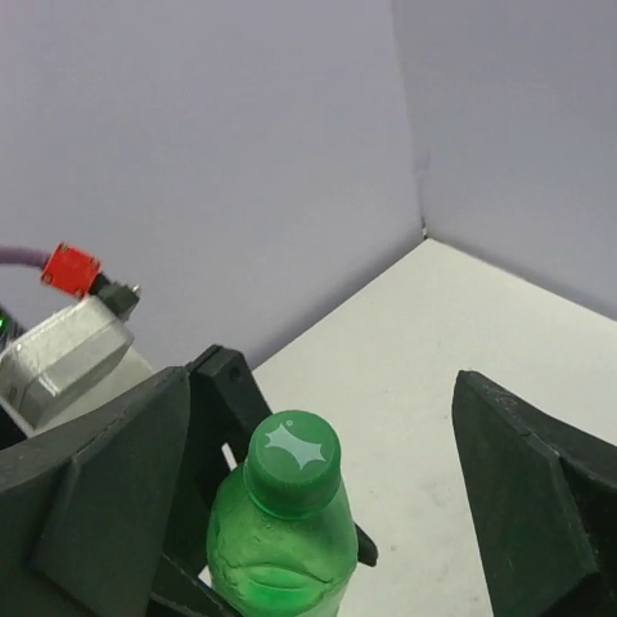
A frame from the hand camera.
Q1. What's the grasp width for the green cap at (295, 453)? (Unit: centimeters)
A1. 3.1

Q2. how far is the green cap at (295, 453) from the green bottle at (283, 532) in real life
(Unit: centimeters)
A2. 3.2

Q3. camera to the green cap at (295, 453) distance pls
(Unit: centimeters)
A3. 18.0

Q4. Need depth of the green bottle at (283, 532) from the camera. (Unit: centimeters)
A4. 19.0

